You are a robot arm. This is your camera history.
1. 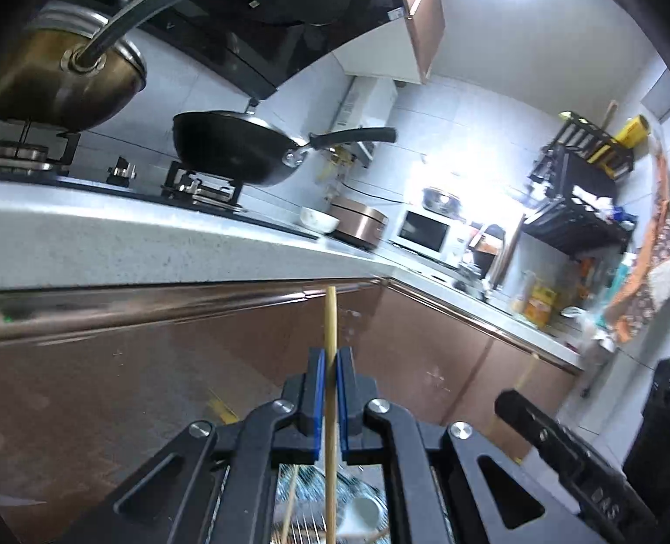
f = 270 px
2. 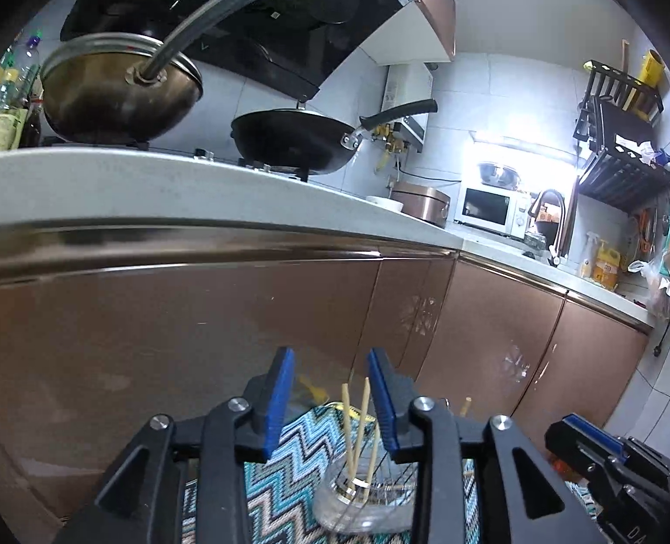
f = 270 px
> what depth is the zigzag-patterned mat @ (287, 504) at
0.22 m
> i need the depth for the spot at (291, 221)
0.25 m
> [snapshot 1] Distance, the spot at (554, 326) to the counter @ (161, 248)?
1.60 m
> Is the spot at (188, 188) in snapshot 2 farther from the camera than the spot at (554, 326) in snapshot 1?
no
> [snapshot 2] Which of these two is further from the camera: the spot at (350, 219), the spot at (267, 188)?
the spot at (350, 219)
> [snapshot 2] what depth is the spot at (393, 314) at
0.57 m
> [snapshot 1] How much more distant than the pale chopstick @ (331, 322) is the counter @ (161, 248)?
0.02 m
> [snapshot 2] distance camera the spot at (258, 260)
0.25 m
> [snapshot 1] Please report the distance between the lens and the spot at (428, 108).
1.44 m
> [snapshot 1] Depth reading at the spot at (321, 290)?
0.45 m
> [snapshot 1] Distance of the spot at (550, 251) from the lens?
1.16 m
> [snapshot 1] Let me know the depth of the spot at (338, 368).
0.10 m
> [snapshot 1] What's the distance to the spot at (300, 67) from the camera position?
0.67 m
